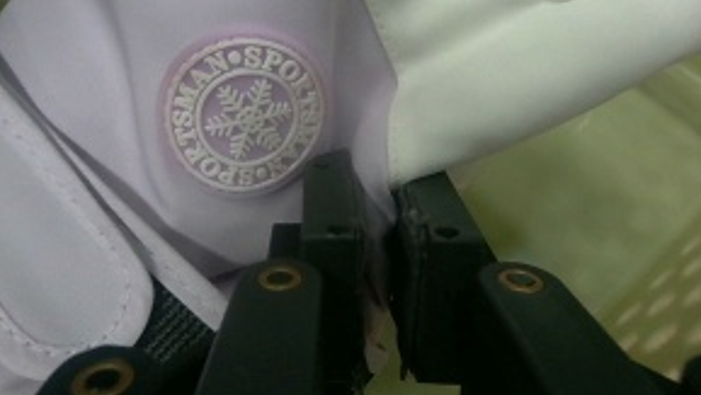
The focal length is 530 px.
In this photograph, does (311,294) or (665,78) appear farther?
(665,78)

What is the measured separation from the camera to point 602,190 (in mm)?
187

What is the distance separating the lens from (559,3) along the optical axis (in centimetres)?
8.8

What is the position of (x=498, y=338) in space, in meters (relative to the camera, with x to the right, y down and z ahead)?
(0.018, 0.018, 0.068)

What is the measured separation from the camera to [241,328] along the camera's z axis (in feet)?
0.202

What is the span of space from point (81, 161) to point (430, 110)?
6.1cm

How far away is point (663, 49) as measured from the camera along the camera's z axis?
0.299 ft

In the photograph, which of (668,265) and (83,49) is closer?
(83,49)

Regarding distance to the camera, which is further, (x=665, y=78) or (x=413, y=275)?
(x=665, y=78)

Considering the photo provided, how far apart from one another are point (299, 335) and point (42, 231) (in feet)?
0.194

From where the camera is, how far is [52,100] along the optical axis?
0.083 meters

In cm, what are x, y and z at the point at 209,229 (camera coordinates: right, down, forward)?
(-2.5, 0.6, 9.2)

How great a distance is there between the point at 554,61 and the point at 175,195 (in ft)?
0.224

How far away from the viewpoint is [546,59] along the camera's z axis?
0.090 metres

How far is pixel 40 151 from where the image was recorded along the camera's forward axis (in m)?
0.081

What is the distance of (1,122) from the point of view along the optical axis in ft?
0.302

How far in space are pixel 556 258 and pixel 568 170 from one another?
0.033 metres
